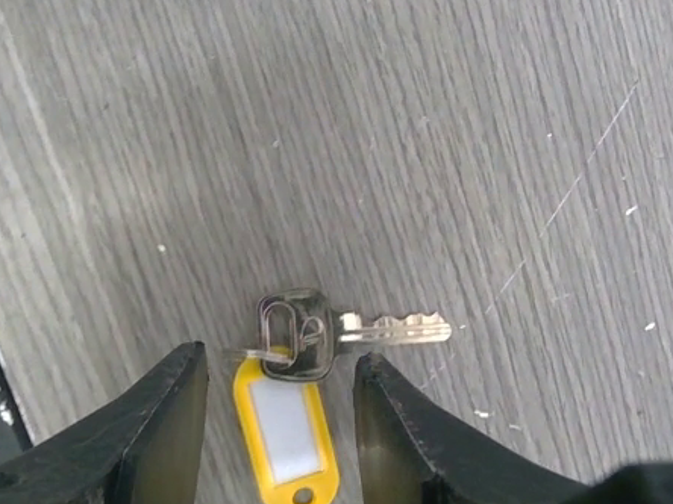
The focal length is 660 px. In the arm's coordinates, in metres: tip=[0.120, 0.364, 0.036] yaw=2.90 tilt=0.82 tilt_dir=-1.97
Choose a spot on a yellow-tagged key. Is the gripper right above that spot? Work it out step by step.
Yellow-tagged key: pixel (278, 406)
Going straight down, the gripper lands at: (266, 351)
Error right in the image ≈ 0.004 m
Error up in the image ≈ -0.016 m
Image right, in the arm's axes = (cos(yaw), sin(yaw)) = (cos(2.90), sin(2.90)) = (-0.971, 0.239)
Image up, in the arm's axes = (-sin(yaw), cos(yaw)) = (-0.239, -0.971)
Move = error right × image right + error up × image up = 0.004 × (-0.971, 0.239) + (-0.016) × (-0.239, -0.971) = (0.000, 0.016) m
Target = tip + move = (0.120, 0.364) + (0.000, 0.016) = (0.120, 0.380) m
Distance to move = √(0.000² + 0.016²) = 0.016 m
Lined up (within 0.02 m)? 0.016 < 0.02, so yes
